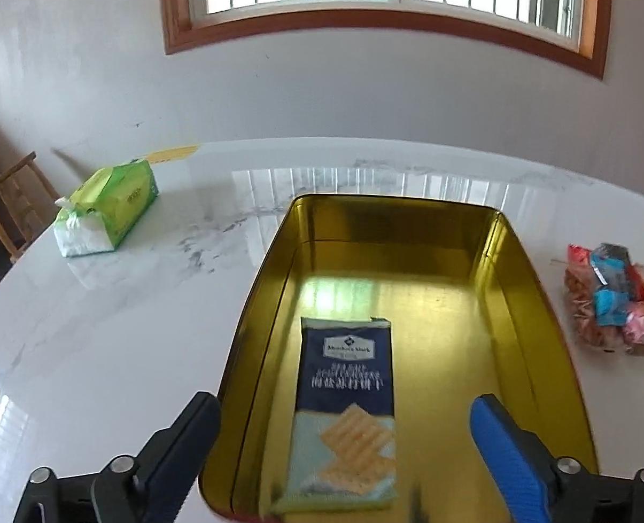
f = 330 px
The point at (105, 322) sits 24.0 cm from the camera.
Of the two, the point at (156, 364) and the point at (532, 89), the one nearest the camera is the point at (156, 364).
The depth of the point at (317, 387) is 16.6 cm.
